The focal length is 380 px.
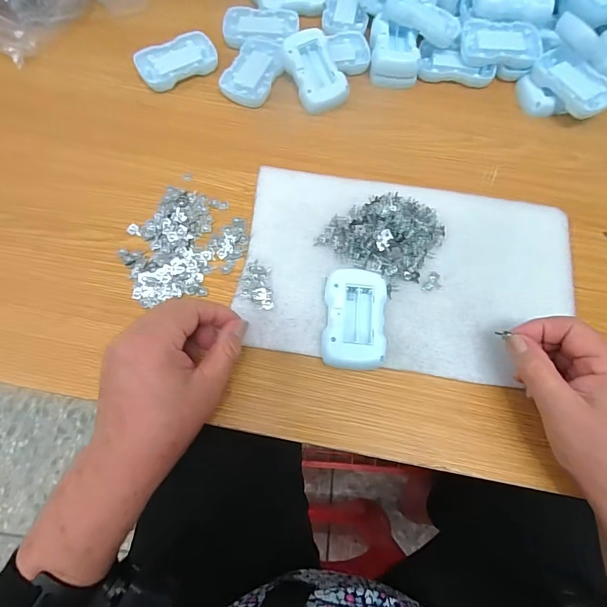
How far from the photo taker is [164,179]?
0.40 metres

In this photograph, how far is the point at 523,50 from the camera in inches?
17.40

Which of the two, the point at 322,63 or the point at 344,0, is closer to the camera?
the point at 322,63

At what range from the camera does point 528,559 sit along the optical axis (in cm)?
46.6

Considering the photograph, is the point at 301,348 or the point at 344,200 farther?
the point at 344,200

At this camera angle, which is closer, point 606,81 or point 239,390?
point 239,390

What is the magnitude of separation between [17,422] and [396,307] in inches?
45.28

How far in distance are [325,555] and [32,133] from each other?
1017 millimetres

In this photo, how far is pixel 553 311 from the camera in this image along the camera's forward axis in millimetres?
344

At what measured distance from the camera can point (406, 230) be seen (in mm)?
355

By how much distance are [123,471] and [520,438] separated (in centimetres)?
29.9

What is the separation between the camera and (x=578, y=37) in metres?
0.42

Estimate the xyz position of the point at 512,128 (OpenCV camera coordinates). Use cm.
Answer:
(23.3, -19.5, 42.6)

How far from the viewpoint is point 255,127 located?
1.385ft

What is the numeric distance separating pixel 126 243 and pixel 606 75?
548mm

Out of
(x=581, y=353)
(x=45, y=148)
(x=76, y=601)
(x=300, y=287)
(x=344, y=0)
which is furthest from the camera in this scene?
(x=344, y=0)

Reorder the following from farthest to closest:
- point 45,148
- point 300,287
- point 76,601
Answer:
point 45,148 → point 300,287 → point 76,601

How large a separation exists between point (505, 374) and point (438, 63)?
14.17 inches

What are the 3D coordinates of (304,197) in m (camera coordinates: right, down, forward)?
(0.001, -0.104, 0.376)

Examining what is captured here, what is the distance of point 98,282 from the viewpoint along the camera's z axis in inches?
13.81

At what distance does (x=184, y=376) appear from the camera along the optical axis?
25.6 cm

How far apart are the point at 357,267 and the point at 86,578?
0.29 meters

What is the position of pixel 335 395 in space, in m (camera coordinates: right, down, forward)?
(0.027, 0.077, 0.322)
